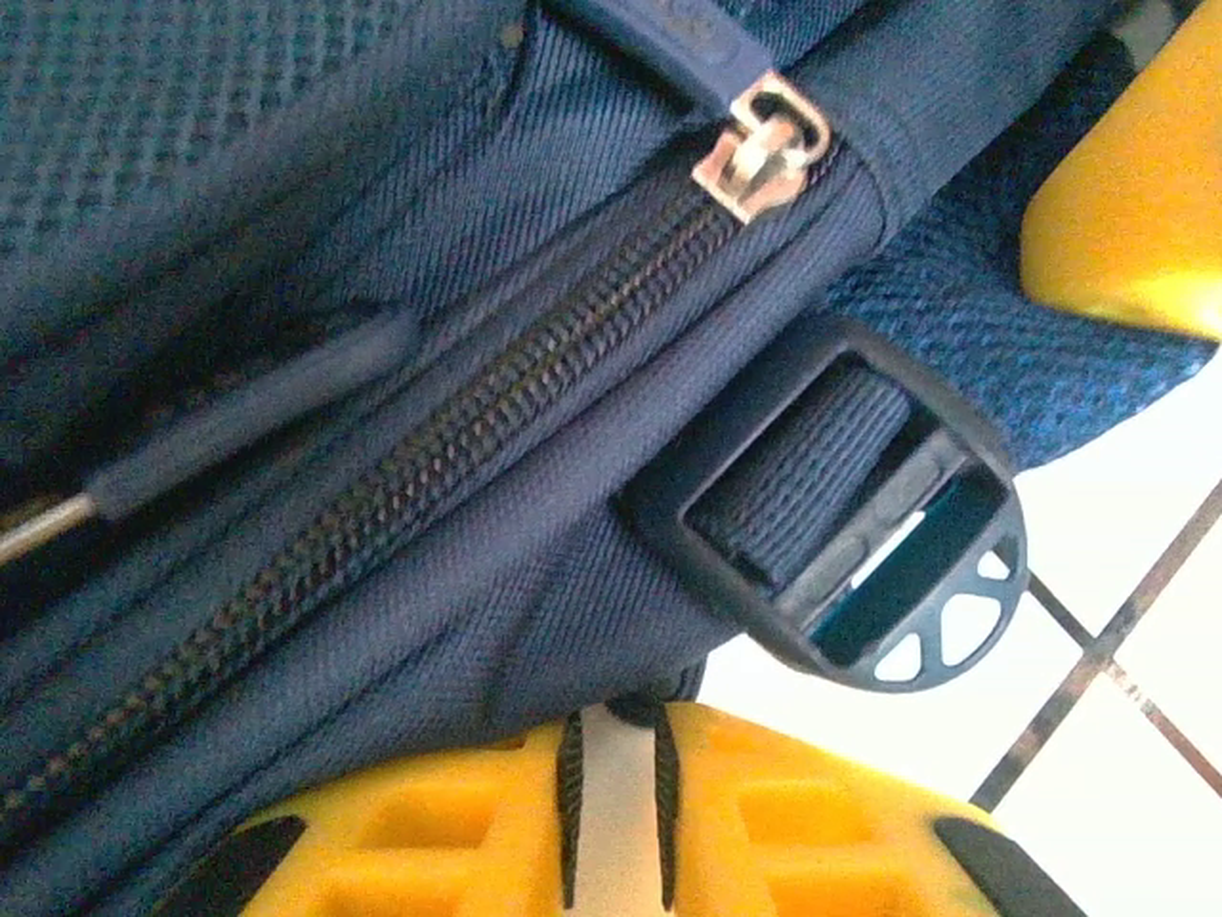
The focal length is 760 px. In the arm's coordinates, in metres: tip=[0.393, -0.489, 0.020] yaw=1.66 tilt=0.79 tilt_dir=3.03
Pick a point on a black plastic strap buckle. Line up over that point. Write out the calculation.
Black plastic strap buckle: pixel (850, 537)
Spot straight below the gripper: (611, 736)
Error right in the image ≈ 0.017 m
Error up in the image ≈ 0.020 m
Image right, in the arm's axes = (cos(yaw), sin(yaw)) = (cos(1.66), sin(1.66)) = (-0.089, 0.996)
Image up, in the arm's axes = (-sin(yaw), cos(yaw)) = (-0.996, -0.089)
Move = error right · image right + error up · image up = 0.017 · (-0.089, 0.996) + 0.020 · (-0.996, -0.089) = (-0.021, 0.015) m
Goal = tip + move = (0.393, -0.489) + (-0.021, 0.015) = (0.372, -0.474) m
Distance to move = √((-0.021)² + 0.015²) = 0.026 m
Lined up to begin with (within 0.02 m)? 0.026 ≥ 0.02, so no
